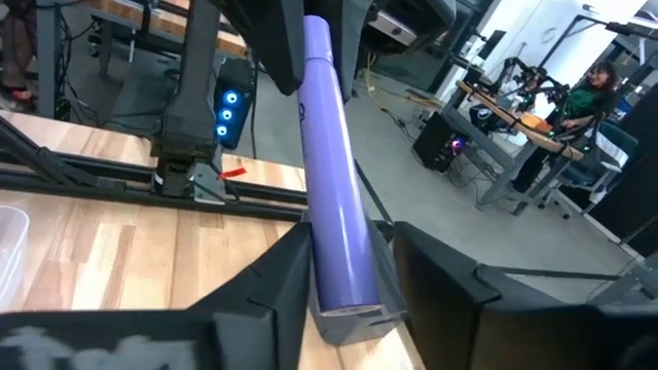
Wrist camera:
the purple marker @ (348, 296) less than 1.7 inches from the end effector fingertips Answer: yep
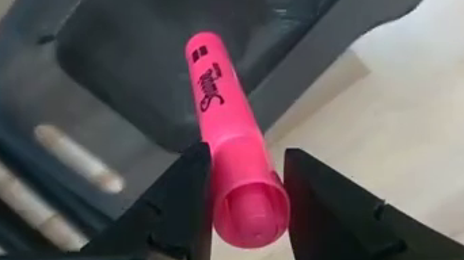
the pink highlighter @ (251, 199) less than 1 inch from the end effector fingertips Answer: yep
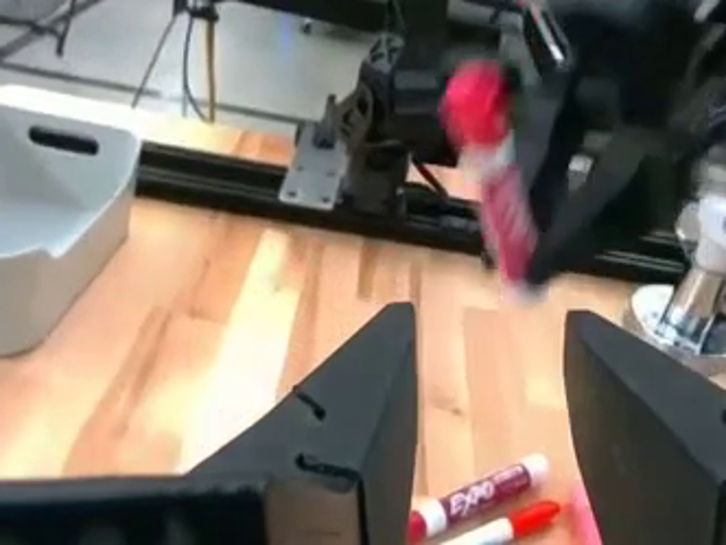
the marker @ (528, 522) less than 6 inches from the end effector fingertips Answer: nope
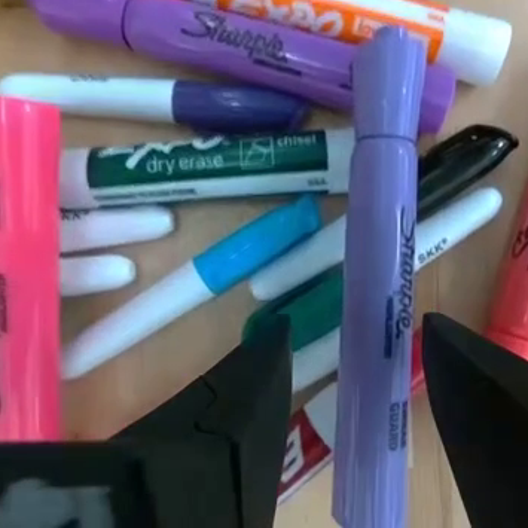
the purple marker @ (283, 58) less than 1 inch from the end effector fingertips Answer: nope
